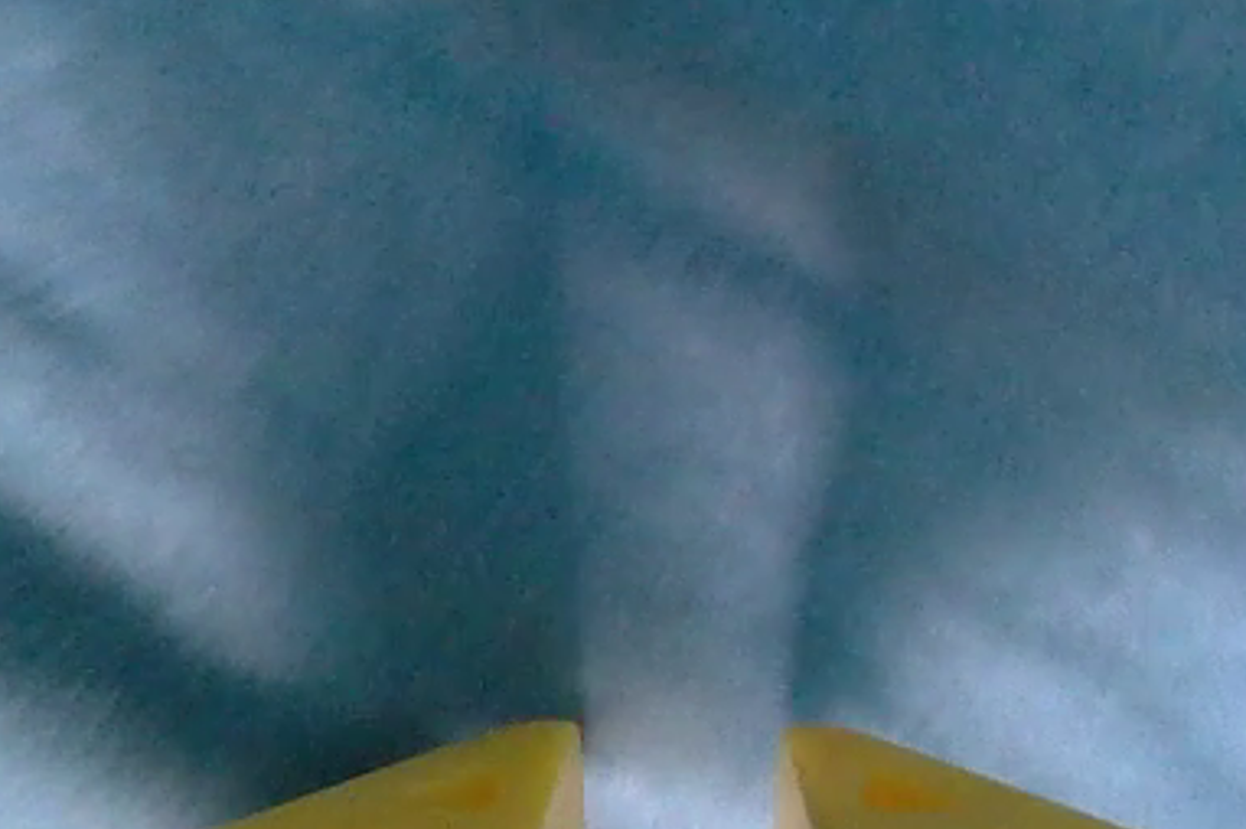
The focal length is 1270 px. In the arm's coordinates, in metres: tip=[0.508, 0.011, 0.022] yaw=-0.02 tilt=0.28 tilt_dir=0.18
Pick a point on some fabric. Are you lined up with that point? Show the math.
Fabric: pixel (686, 145)
Going straight down, the gripper lands at: (650, 709)
Error right in the image ~ 0.003 m
Error up in the image ~ 0.046 m
Image right, in the arm's axes = (cos(yaw), sin(yaw)) = (cos(-0.02), sin(-0.02)) = (1.000, -0.020)
Image up, in the arm's axes = (-sin(yaw), cos(yaw)) = (0.020, 1.000)
Move = error right * image right + error up * image up = 0.003 * (1.000, -0.020) + 0.046 * (0.020, 1.000) = (0.004, 0.046) m
Target = tip + move = (0.508, 0.011) + (0.004, 0.046) = (0.512, 0.057) m
Distance to move = sqrt(0.004**2 + 0.046**2) = 0.046 m
Lined up (within 0.02 m)? 0.046 >= 0.02, so no
